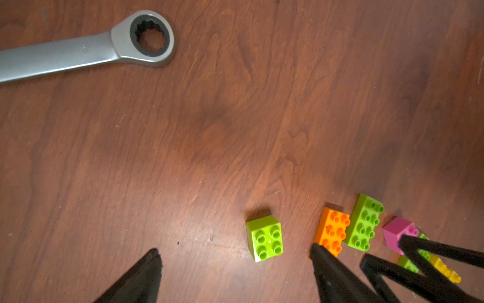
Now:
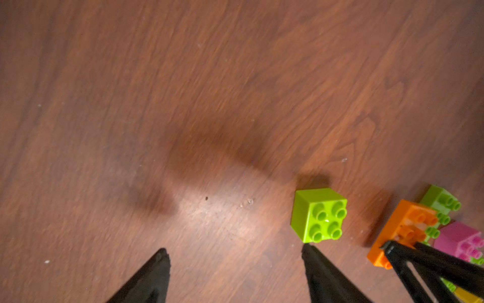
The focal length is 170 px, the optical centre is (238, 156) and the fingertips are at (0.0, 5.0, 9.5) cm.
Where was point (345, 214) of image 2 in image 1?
[280, 234]
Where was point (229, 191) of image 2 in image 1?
[193, 234]
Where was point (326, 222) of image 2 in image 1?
[269, 243]
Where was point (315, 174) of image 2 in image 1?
[258, 207]
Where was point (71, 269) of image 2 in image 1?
out of view
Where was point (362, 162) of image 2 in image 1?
[293, 190]
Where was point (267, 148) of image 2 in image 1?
[215, 197]
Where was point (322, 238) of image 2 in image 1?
[267, 256]
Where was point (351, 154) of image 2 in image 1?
[281, 186]
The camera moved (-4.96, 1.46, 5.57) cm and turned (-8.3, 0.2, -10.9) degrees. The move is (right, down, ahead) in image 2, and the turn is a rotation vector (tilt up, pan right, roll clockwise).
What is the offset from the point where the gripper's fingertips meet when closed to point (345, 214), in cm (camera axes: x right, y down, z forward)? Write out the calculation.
Match in image 1: (280, 234)
Lens distortion: small
Without the rotation = (280, 234) rotated by (8.3, -0.2, 10.9) degrees = (265, 212)
Shift in x = 265 - 345 = -80 px
Pixels from centre = 265 - 238 = 27 px
Depth = (focal length * move right - pixels from centre * move ahead) / shift = (170 * (-4.96) - 27 * 5.57) / (-80) = (-843.2 - 150.39) / (-80) = -993.59 / (-80) = 12.4 cm
Right of the camera ~ 7.9 cm
Down from the camera ~ 4.0 cm
From the fingertips = (right, down, depth) - fingertips = (7.9, 4.0, 12.4) - (0.0, 5.0, 9.5) = (7.9, -1.0, 2.9) cm
Between the fingers? no
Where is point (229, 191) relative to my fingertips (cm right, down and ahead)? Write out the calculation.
Match in image 1: (193, 234)
Lens distortion: small
Without the rotation = (193, 234) rotated by (8.3, -0.2, 10.9) degrees = (184, 197)
Shift in x = 184 - 229 = -45 px
Pixels from centre = 184 - 238 = -54 px
Depth = (focal length * move right - pixels from centre * move ahead) / shift = (170 * (-4.96) - (-54) * 5.57) / (-45) = (-843.2 - (-300.78)) / (-45) = -542.42 / (-45) = 12.1 cm
Right of the camera ~ -0.6 cm
Down from the camera ~ 2.3 cm
From the fingertips = (right, down, depth) - fingertips = (-0.6, 2.3, 12.1) - (0.0, 5.0, 9.5) = (-0.6, -2.7, 2.6) cm
Between the fingers? no
